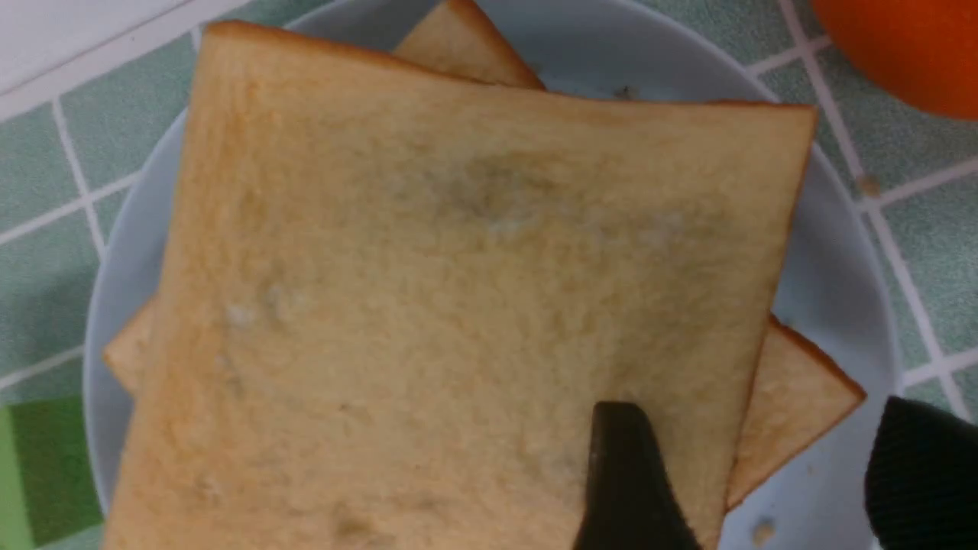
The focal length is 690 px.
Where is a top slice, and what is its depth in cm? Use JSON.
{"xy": [458, 305], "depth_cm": 11.8}
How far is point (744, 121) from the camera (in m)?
0.111
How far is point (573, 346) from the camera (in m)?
0.114
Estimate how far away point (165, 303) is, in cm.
12.7
